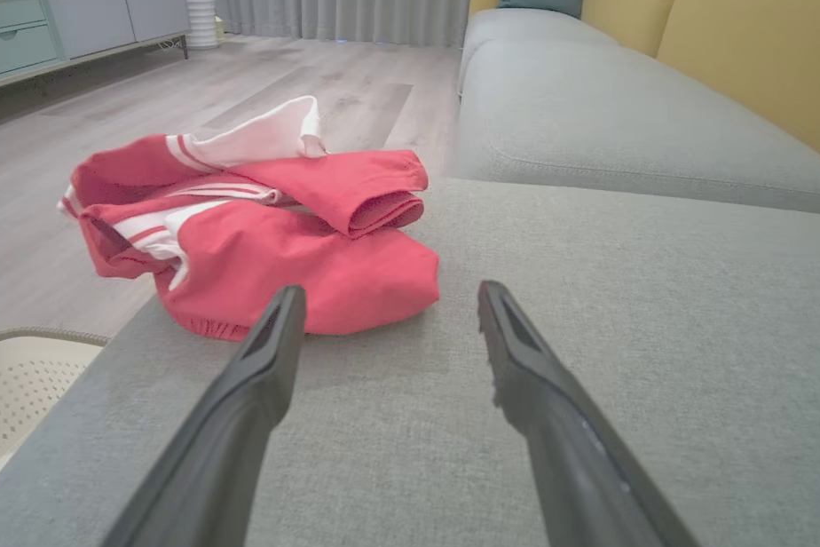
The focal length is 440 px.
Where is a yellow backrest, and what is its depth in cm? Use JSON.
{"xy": [813, 20], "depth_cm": 75.1}
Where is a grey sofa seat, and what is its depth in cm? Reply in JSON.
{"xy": [585, 116], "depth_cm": 67.7}
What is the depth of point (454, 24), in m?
3.347
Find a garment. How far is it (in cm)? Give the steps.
Location: (237, 214)
Edge pixels: (98, 272), (413, 193)
Apparent size = √((413 - 98)² + (272 - 193)²) = 325 px
Physical size ≈ 18.3 cm
Distance from the camera = focal length · physical size / apparent size = 440 · 18.3 / 325 = 24.8 cm
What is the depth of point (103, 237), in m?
0.233
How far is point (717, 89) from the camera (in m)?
1.032
